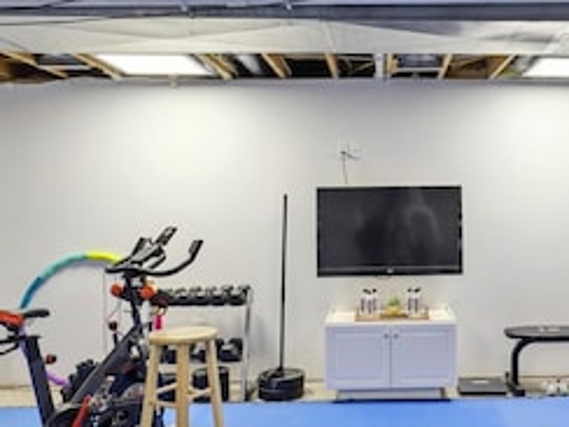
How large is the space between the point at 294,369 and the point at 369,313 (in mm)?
855

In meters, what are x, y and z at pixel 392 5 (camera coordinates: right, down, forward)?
(0.59, -1.10, 3.52)

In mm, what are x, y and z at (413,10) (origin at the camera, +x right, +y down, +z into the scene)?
(698, -1077, 3505)

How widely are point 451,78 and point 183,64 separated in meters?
2.31

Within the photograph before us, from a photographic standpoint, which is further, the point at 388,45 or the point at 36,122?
the point at 36,122

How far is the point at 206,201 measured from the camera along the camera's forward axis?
20.2ft

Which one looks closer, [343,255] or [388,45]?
[388,45]

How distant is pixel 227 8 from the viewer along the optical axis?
11.5ft

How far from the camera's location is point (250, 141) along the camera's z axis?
6.07 meters

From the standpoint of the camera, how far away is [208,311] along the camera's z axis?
608 centimetres

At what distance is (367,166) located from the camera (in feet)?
19.4

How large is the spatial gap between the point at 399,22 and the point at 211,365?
212 centimetres

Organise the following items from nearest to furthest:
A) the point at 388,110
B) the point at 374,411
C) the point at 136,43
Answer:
1. the point at 136,43
2. the point at 374,411
3. the point at 388,110

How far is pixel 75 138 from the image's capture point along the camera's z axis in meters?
6.32

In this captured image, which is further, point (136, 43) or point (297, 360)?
point (297, 360)

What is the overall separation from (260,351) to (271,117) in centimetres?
205

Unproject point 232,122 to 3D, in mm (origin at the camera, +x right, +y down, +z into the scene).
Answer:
(-411, -799, 6094)

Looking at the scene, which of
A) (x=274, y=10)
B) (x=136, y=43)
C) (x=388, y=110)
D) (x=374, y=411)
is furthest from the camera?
(x=388, y=110)

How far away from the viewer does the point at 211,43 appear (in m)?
4.16

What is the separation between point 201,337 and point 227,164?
2532 mm

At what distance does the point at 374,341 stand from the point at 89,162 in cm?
296

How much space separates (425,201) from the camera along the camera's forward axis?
5.74 m

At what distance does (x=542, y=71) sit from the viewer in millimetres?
5091
